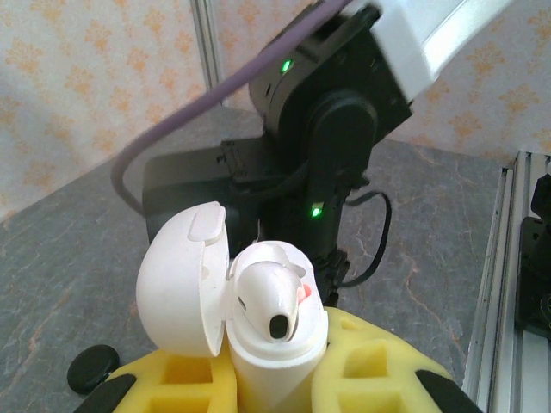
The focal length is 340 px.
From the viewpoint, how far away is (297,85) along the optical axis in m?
0.15

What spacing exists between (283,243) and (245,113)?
0.81m

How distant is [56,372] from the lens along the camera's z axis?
358 mm

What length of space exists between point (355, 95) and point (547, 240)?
37.7cm

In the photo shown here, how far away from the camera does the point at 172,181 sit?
18.0cm

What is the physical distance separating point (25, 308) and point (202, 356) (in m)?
0.48

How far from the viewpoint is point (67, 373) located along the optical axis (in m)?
0.34

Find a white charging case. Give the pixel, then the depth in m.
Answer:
[275,352], 0.060 m

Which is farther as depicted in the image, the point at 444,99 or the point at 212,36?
the point at 212,36

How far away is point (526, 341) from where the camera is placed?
35.6cm

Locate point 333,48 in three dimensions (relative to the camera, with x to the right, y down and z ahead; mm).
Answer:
(27, -69, 147)

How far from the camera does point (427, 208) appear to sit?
52.8cm

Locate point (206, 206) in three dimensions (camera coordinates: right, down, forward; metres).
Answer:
(-0.016, 0.000, 0.083)

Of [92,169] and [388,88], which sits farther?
[92,169]

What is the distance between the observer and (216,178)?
182 mm

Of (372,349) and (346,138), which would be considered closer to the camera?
(372,349)

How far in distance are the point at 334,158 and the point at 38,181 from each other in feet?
2.12

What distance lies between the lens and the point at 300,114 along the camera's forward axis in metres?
0.16
